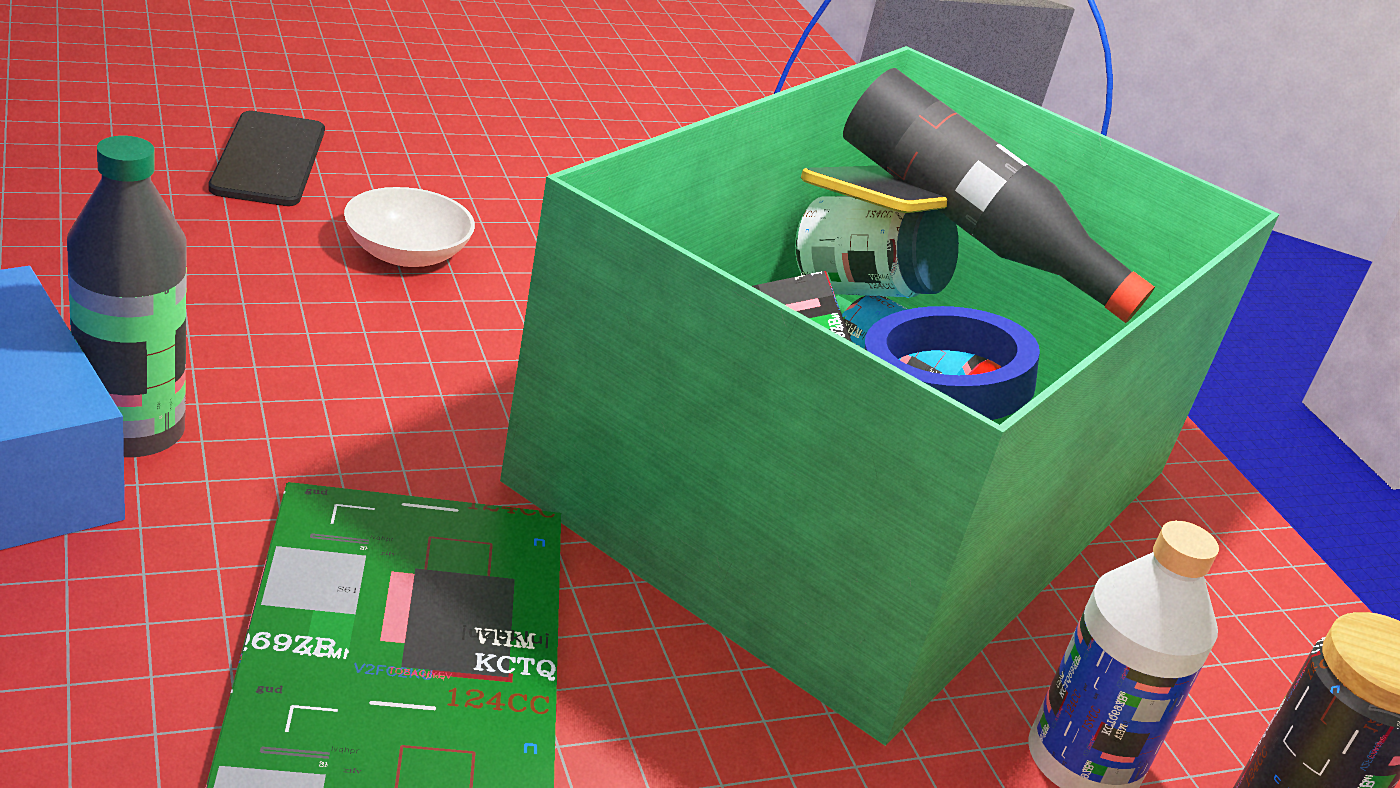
### In this picture, how far from the camera is the bottle at column 1129, row 665?
Around 0.800 m

### What is the depth separation between the jar at column 876, row 248 and the phone at column 267, row 159, the farther of the two?
Around 0.194 m

### Range to the bowl at column 408, row 225?
Around 1.216 m

